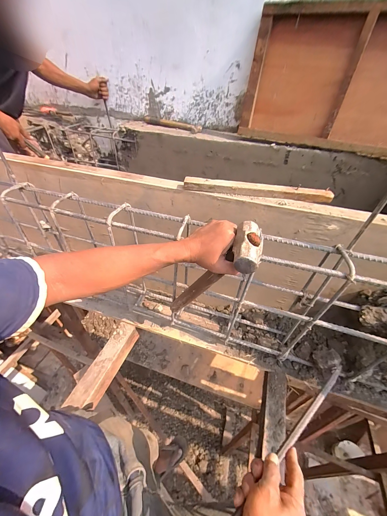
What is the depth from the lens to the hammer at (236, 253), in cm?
44.7
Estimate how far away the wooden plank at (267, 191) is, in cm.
50.3
